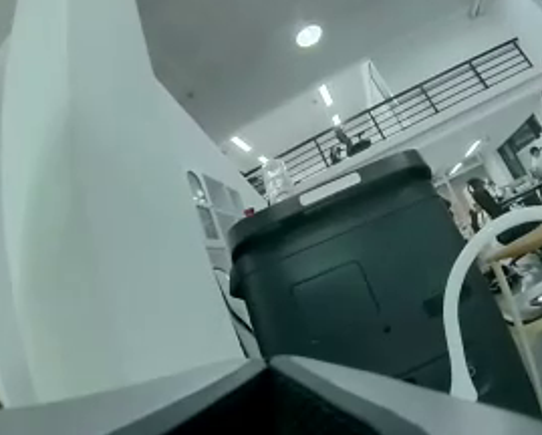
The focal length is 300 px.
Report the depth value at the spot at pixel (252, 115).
20.4 ft.
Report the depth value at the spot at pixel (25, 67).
1.4 ft.
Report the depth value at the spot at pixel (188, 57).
16.7 ft.
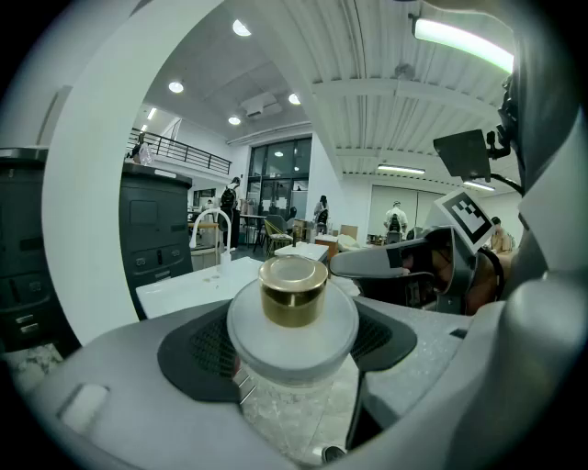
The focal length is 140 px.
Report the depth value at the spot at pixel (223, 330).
0.2 ft.
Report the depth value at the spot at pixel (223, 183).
19.9 ft.
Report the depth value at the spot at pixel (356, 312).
0.2 ft.
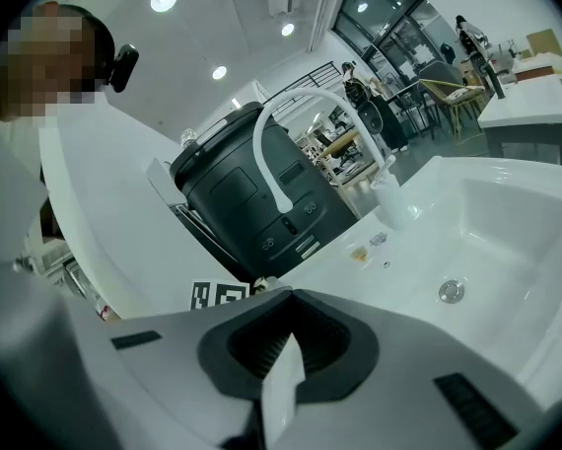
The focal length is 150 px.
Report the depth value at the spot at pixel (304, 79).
13.1 ft.
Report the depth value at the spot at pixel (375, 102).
4.4 ft.
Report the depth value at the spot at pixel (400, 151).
5.4 ft.
